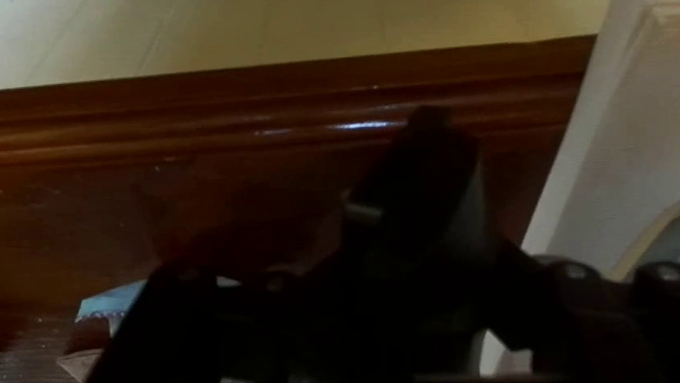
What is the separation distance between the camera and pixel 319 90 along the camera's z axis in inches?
8.50

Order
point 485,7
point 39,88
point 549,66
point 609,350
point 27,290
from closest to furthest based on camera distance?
point 609,350
point 549,66
point 39,88
point 27,290
point 485,7

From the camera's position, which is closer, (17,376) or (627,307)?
(627,307)

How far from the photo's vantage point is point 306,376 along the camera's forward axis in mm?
113

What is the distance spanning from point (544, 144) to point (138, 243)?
16.7cm

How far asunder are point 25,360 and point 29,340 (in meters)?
0.022

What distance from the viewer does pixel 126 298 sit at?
222 millimetres

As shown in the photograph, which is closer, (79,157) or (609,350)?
(609,350)

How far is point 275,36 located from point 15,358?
0.258 meters

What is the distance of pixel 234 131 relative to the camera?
216 millimetres

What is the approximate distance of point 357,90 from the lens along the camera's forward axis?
214 millimetres

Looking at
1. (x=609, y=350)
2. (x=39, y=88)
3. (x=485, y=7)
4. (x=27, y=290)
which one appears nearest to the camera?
(x=609, y=350)

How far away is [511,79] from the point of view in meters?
0.212

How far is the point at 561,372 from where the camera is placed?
0.094 m

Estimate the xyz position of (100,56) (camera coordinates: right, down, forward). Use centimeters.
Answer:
(-17.4, -9.8, 42.0)

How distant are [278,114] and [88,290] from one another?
0.436 feet

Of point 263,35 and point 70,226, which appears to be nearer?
point 70,226

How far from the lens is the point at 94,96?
0.227 m

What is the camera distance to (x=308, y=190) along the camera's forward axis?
0.230 meters

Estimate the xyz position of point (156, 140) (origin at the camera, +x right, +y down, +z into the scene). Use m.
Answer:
(-0.069, -0.019, 0.218)

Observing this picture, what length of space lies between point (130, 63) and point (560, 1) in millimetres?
301

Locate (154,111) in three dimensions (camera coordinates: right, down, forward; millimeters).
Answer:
(-70, -30, 220)

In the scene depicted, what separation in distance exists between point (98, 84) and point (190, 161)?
5.3 centimetres
